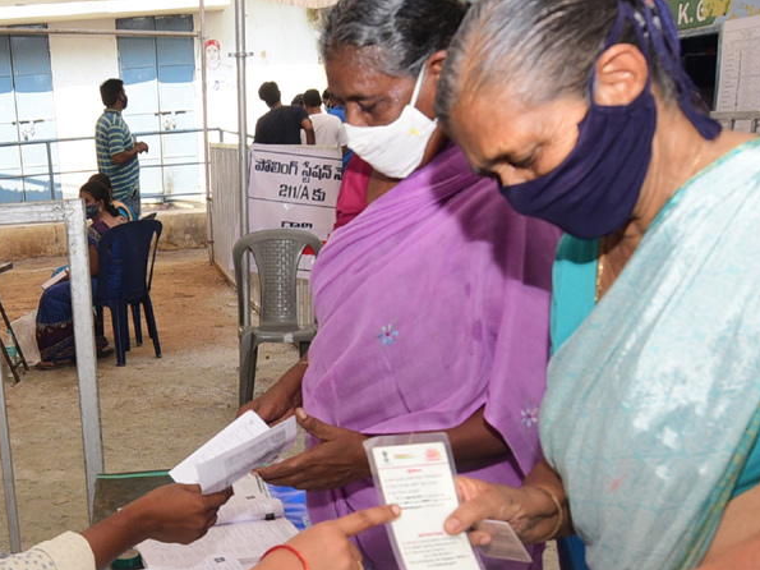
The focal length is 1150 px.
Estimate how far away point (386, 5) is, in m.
1.383
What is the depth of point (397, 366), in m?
1.494
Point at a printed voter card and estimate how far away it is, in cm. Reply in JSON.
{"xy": [427, 533], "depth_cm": 105.4}
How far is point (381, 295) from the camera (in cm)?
150.4
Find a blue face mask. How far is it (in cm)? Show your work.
Location: (615, 134)
Opposite edges: (566, 229), (669, 12)
Apparent size = √((669 − 566)² + (229 − 12)²) = 240 px
Real size ≈ 21.4 cm
Distance = focal length × real size ÷ apparent size = 1150 × 21.4 ÷ 240 = 102.5 cm
